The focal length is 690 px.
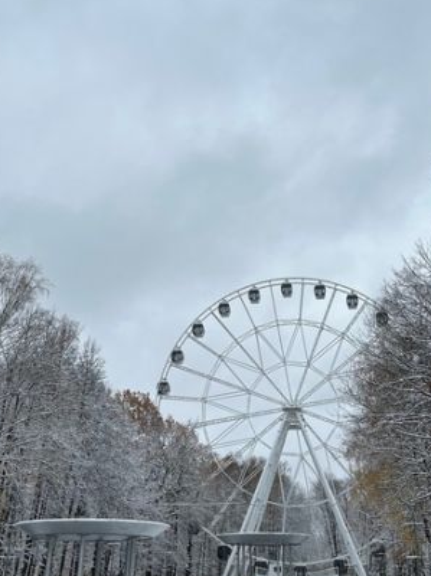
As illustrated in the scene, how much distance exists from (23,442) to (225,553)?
83.5 ft

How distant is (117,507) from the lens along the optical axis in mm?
36723

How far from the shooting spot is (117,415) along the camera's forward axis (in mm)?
38900

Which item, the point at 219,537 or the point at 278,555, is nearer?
the point at 219,537

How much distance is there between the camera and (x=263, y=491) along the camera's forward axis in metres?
38.1

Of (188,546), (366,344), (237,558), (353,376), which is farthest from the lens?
(188,546)

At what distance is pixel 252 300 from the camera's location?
133 ft

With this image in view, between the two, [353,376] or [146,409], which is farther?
[146,409]

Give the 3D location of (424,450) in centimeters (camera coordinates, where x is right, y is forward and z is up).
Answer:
(654, 2148, -508)

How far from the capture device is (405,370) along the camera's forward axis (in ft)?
77.9

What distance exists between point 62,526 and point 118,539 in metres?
5.19

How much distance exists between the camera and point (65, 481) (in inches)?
1307

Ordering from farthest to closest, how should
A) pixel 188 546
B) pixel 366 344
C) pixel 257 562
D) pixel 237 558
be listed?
1. pixel 257 562
2. pixel 188 546
3. pixel 237 558
4. pixel 366 344

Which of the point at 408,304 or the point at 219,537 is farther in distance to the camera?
the point at 219,537

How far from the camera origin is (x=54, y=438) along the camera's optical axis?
2689 centimetres

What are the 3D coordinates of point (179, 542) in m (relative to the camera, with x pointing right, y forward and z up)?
(-2.39, 47.13, -17.12)

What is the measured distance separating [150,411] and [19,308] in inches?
909

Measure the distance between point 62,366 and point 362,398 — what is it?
557 inches

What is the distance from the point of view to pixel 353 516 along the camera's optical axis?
72.0 metres

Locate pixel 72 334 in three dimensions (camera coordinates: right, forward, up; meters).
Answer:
(-7.43, 36.62, -2.44)

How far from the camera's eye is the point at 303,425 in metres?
39.1

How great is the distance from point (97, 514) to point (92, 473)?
2.61 metres

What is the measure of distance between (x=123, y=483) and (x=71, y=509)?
2.83m
